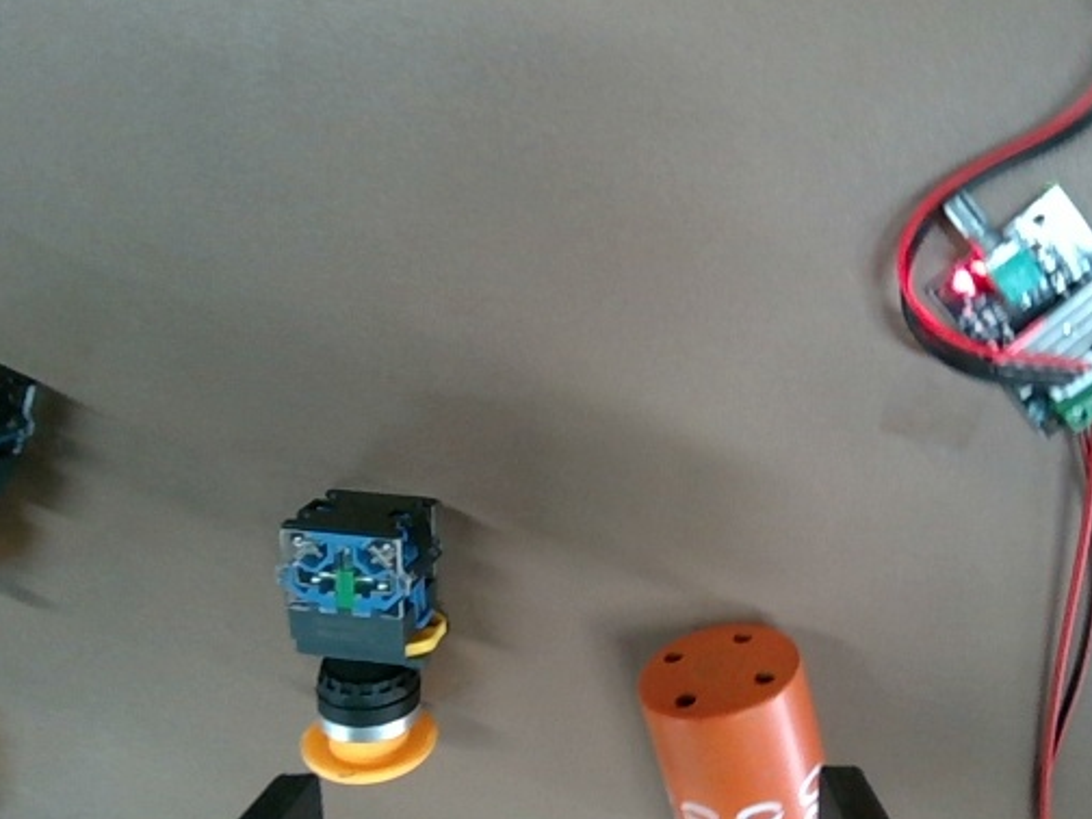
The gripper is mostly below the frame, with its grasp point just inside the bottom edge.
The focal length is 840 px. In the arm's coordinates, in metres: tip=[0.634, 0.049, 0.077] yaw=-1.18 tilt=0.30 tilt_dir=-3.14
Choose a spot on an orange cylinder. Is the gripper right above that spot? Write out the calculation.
Orange cylinder: pixel (724, 690)
Where the gripper would land: (626, 579)
Gap right in the image ~ 0.029 m
Gap up in the image ~ -0.015 m
Image right, in the arm's axes = (cos(yaw), sin(yaw)) = (cos(-1.18), sin(-1.18)) = (0.381, -0.925)
Image up, in the arm's axes = (-sin(yaw), cos(yaw)) = (0.925, 0.381)
Move = gap right * image right + gap up * image up = 0.029 * (0.381, -0.925) + (-0.015) * (0.925, 0.381) = (-0.003, -0.033) m
Target = tip + move = (0.634, 0.049) + (-0.003, -0.033) = (0.631, 0.016) m
Length of the move = sqrt((-0.003)**2 + (-0.033)**2) = 0.033 m
Lined up (within 0.02 m)? 0.033 >= 0.02, so no
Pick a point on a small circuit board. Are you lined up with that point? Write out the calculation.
Small circuit board: pixel (1038, 287)
Where the gripper would land: (626, 579)
Gap right in the image ~ 0.100 m
Gap up in the image ~ 0.084 m
Image right, in the arm's axes = (cos(yaw), sin(yaw)) = (cos(-1.18), sin(-1.18)) = (0.381, -0.925)
Image up, in the arm's axes = (-sin(yaw), cos(yaw)) = (0.925, 0.381)
Move = gap right * image right + gap up * image up = 0.100 * (0.381, -0.925) + 0.084 * (0.925, 0.381) = (0.116, -0.060) m
Target = tip + move = (0.634, 0.049) + (0.116, -0.060) = (0.750, -0.011) m
Length of the move = sqrt(0.116**2 + (-0.060)**2) = 0.131 m
Lined up (within 0.02 m)? 0.131 >= 0.02, so no
